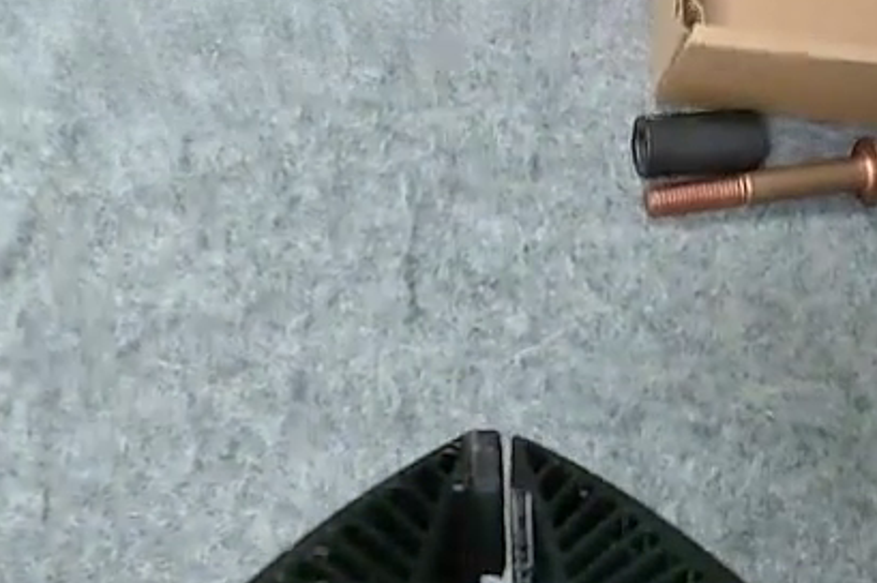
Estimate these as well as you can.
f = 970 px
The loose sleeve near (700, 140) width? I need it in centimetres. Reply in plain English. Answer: Width-wise, the loose sleeve near (700, 140) comes in at 1.8 centimetres.
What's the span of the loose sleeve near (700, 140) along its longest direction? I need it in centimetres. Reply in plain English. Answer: The maximum extent of the loose sleeve near (700, 140) is roughly 4.0 centimetres.
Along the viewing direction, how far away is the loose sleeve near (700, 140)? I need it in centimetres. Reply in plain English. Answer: The depth of the loose sleeve near (700, 140) is 27.6 centimetres.
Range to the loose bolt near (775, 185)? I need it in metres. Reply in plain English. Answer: In this image, the depth of the loose bolt near (775, 185) is roughly 0.278 metres.
